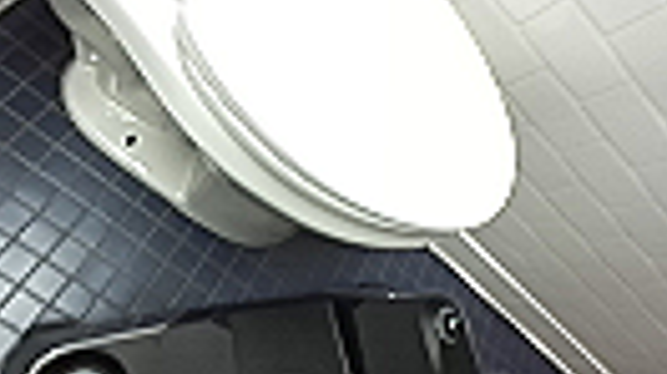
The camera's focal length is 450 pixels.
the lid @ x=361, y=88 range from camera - 502 mm
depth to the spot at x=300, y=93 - 455 mm
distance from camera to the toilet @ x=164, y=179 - 796 mm
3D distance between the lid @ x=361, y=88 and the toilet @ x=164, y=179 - 452 mm
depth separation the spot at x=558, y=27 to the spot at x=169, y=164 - 160 mm
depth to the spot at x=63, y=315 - 684 mm
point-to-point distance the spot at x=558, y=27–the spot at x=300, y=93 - 413 mm
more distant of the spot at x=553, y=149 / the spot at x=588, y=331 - the spot at x=588, y=331
